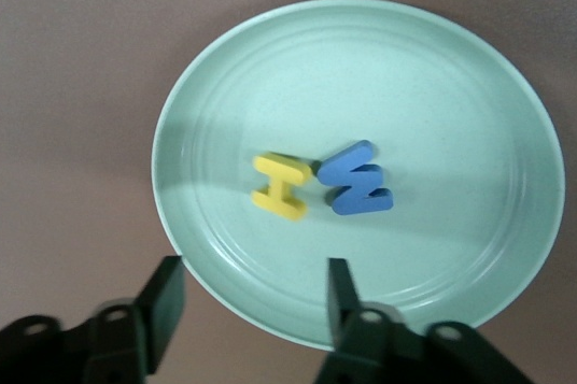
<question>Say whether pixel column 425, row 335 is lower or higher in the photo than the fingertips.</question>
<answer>In the photo, pixel column 425, row 335 appears lower than the fingertips.</answer>
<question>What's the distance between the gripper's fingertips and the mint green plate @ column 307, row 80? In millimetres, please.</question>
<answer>About 103 millimetres from the mint green plate @ column 307, row 80.</answer>
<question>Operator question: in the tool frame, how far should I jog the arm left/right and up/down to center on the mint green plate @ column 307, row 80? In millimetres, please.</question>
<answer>The in-plane displacement from the gripper axis to the mint green plate @ column 307, row 80 amounts to 23 millimetres to the right and 85 millimetres up.</answer>
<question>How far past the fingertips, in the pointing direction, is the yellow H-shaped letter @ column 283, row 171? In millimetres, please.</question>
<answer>Something like 63 millimetres.</answer>
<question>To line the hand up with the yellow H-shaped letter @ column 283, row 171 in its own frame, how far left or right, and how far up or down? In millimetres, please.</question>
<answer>The in-plane displacement from the gripper axis to the yellow H-shaped letter @ column 283, row 171 amounts to 12 millimetres to the right and 37 millimetres up.</answer>
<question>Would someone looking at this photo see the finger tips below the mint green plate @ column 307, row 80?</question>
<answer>Yes.</answer>
